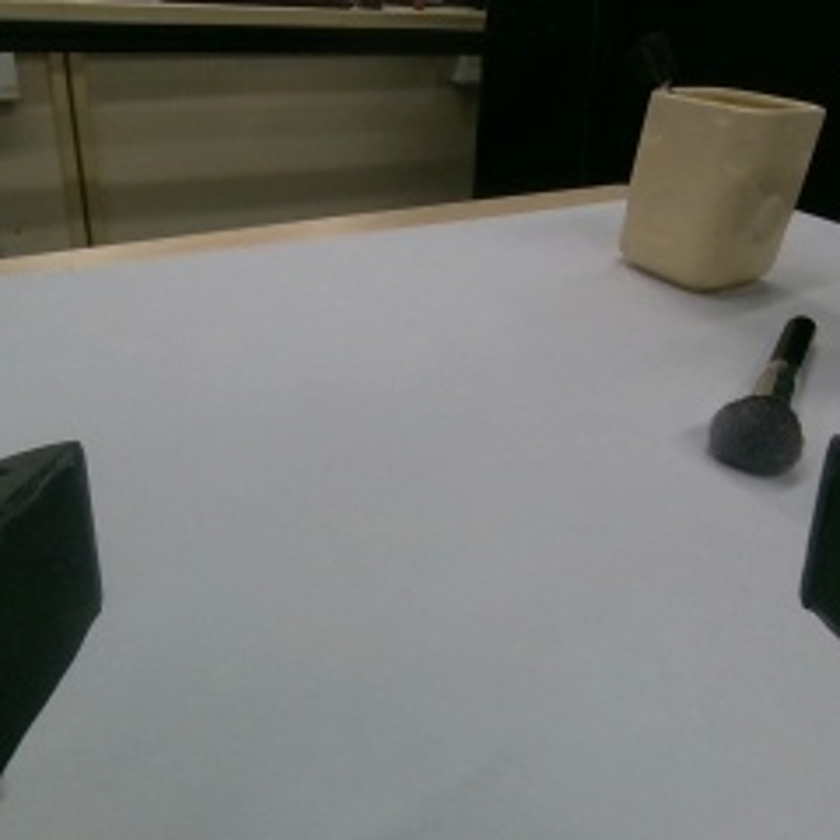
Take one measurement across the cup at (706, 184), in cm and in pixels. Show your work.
Real size: about 9.6 cm
Edges: (635, 167), (792, 206)
Apparent size = sqrt((792 - 635)^2 + (206 - 167)^2) = 162 px
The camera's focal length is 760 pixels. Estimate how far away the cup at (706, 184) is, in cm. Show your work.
Distance = focal length * real size / apparent size = 760 * 9.6 / 162 = 45.0 cm
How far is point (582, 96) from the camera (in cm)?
145.2
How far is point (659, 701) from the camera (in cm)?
20.3
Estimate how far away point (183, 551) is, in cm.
24.1
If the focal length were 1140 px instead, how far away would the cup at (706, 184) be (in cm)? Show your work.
Distance = focal length * real size / apparent size = 1140 * 9.6 / 162 = 67.6 cm
